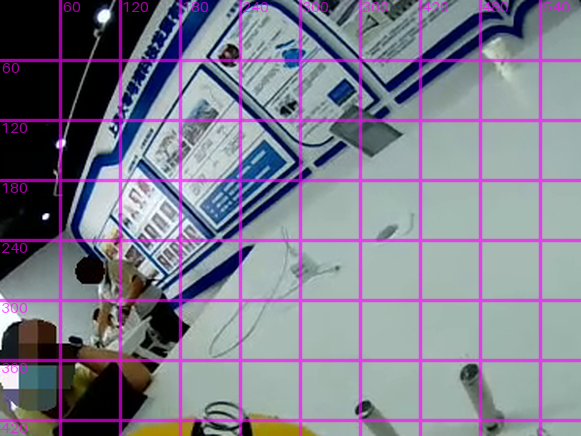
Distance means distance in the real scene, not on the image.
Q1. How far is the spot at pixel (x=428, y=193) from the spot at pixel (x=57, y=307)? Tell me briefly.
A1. 4.88 m

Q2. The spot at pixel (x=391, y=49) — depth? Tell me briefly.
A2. That's 1.81 m.

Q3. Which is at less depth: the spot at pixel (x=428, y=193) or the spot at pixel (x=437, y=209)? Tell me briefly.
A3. The spot at pixel (x=437, y=209) is closest.

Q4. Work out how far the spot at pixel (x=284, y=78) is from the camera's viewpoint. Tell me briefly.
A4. About 2.15 m.

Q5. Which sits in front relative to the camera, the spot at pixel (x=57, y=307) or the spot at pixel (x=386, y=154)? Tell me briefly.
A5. The spot at pixel (x=386, y=154) is closer.

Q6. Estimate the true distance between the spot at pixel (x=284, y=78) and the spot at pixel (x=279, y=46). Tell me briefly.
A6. Close to 0.23 m.

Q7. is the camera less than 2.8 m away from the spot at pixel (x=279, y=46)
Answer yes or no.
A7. Yes.

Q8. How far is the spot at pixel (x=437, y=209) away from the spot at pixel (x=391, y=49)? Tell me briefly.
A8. Roughly 1.77 m in a straight line.

